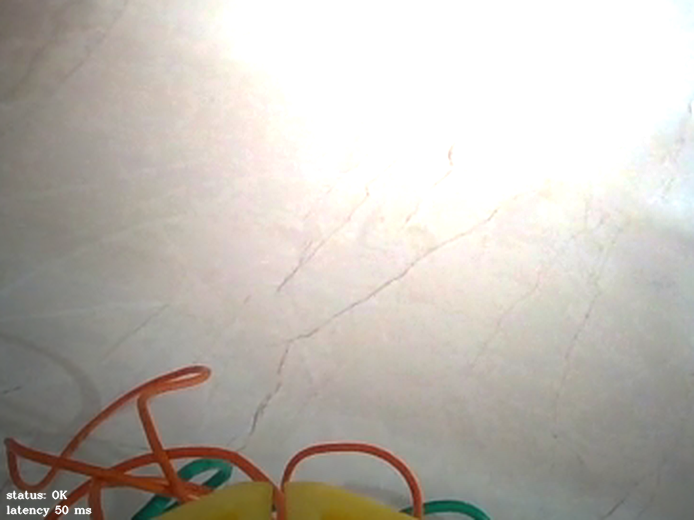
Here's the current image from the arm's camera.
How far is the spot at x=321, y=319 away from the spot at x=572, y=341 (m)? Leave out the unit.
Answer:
0.082
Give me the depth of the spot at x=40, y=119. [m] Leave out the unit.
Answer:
0.223
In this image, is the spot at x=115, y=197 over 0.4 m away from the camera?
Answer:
no
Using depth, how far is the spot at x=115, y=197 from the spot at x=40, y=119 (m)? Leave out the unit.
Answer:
0.036
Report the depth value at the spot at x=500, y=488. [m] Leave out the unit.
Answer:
0.215
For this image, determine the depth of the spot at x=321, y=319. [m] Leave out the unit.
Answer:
0.222
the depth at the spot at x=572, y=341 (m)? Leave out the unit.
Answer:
0.244
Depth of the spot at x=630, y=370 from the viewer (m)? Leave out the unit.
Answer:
0.246
